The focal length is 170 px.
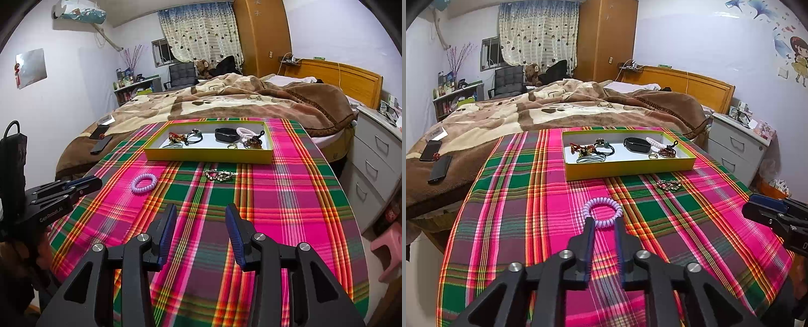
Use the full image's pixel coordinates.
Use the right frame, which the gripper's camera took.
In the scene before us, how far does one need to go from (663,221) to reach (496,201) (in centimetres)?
25.3

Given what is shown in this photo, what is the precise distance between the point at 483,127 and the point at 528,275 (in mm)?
776

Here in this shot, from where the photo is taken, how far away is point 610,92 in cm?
148.4

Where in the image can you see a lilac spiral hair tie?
(603, 211)

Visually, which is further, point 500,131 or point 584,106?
point 584,106

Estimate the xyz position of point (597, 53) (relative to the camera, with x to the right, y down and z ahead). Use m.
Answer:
(-0.112, -1.387, 1.763)

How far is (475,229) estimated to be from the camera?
0.522ft

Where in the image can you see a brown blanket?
(543,117)

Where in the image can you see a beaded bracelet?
(668, 184)

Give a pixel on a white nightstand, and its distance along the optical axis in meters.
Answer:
(735, 149), 0.759 meters

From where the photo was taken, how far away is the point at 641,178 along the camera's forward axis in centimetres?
30.1

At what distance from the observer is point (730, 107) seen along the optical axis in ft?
3.293

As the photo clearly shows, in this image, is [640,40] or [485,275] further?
[640,40]

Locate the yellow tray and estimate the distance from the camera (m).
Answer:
(630, 166), 0.295 m

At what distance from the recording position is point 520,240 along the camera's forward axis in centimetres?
16.4

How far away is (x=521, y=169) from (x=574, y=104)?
857mm

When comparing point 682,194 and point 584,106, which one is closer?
point 682,194

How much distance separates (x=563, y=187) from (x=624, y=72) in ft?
7.194

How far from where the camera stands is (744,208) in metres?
0.129

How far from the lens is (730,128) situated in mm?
768

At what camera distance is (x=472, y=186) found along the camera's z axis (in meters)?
0.233

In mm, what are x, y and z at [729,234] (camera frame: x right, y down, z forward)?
(196, 107, 192)
